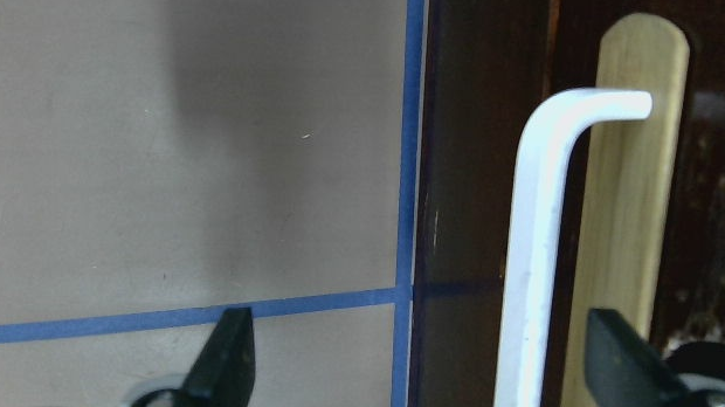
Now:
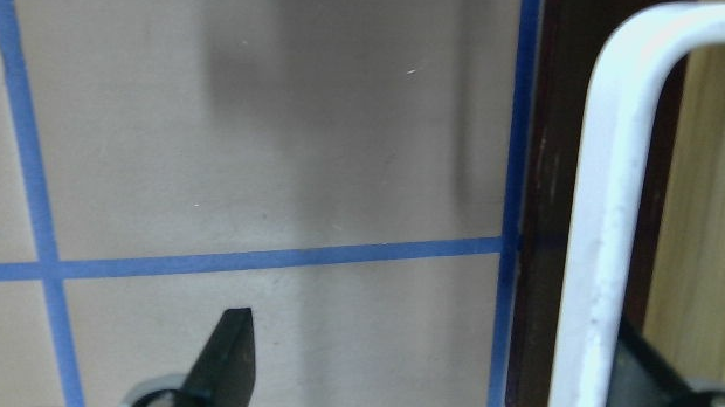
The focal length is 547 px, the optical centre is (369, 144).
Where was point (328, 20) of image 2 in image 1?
[226, 90]
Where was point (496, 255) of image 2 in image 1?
[391, 305]
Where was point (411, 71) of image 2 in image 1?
[305, 137]
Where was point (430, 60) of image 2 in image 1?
[324, 126]
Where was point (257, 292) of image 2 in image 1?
[157, 352]
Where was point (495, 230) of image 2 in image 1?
[389, 282]
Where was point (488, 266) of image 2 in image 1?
[384, 316]
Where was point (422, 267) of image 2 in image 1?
[321, 320]
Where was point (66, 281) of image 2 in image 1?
out of view
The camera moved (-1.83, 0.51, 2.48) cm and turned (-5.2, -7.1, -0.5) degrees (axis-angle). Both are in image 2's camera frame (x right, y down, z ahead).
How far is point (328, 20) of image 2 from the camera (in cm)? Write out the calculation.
In image 1: (226, 90)
Lens distortion: small
With the camera's turn undone = (226, 90) rotated by (5.2, 7.1, 0.5) degrees = (296, 40)
Parallax in x = 296 - 328 = -32 px
Pixels from centre = 296 - 369 = -73 px
Depth = (focal length × move right - pixels from centre × move ahead) / parallax = (547 × (-1.83) - (-73) × 2.48) / (-32) = (-1001.01 - (-181.04)) / (-32) = -819.97 / (-32) = 25.6 cm
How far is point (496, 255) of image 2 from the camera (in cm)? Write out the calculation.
In image 1: (391, 305)
Lens distortion: small
With the camera's turn undone = (391, 305) rotated by (5.2, 7.1, 0.5) degrees = (457, 254)
Parallax in x = 457 - 496 = -39 px
Pixels from centre = 457 - 369 = 88 px
Depth = (focal length × move right - pixels from centre × move ahead) / parallax = (547 × (-1.83) - 88 × 2.48) / (-39) = (-1001.01 - 218.24) / (-39) = -1219.25 / (-39) = 31.3 cm
